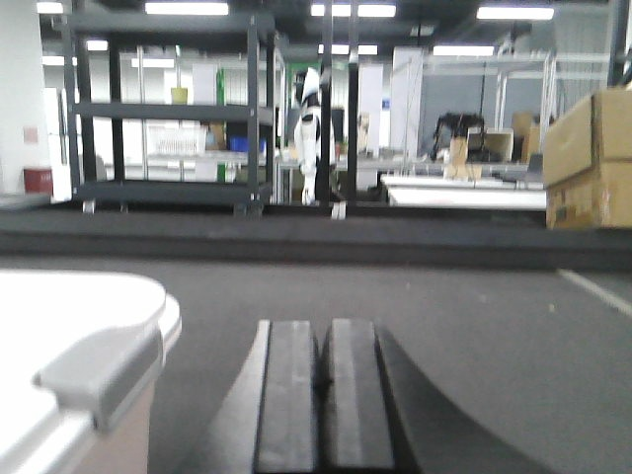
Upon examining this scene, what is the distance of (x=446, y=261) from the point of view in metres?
0.948

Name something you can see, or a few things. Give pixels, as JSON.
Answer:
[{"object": "dark rack", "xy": [169, 110]}]

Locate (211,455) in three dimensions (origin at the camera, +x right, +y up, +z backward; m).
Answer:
(-0.015, -0.034, -0.071)

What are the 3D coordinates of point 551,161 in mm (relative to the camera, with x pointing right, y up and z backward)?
(584, 149, -1224)

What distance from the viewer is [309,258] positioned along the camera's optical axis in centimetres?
97.4

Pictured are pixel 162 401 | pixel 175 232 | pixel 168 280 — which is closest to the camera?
pixel 162 401

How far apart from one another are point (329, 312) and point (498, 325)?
0.233 meters

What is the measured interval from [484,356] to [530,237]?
19.19 inches

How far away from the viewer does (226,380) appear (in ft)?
1.737

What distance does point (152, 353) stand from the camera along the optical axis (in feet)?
0.815

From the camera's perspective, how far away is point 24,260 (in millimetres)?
979

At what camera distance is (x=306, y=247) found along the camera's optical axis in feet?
3.200

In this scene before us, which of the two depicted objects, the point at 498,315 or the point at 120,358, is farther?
the point at 498,315

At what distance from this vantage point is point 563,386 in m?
0.524

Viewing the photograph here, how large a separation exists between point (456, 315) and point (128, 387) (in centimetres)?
54.0

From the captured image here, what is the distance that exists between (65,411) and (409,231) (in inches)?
34.26

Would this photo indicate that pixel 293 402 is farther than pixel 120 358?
No

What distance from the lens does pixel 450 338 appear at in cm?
62.1
